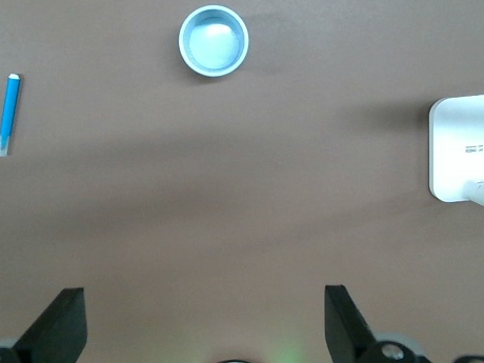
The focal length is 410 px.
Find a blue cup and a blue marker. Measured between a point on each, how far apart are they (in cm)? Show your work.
Blue cup: pixel (213, 40), depth ~ 60.7 cm
Blue marker: pixel (7, 113), depth ~ 62.9 cm
Gap across the image ~ 33.7 cm
Depth gap = 62.9 - 60.7 = 2.2 cm
Total distance = sqrt(gap across the image**2 + depth gap**2) = sqrt(33.7**2 + 2.2**2) = 33.8 cm
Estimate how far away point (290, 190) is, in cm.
66.5
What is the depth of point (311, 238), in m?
0.681
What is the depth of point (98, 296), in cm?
70.4
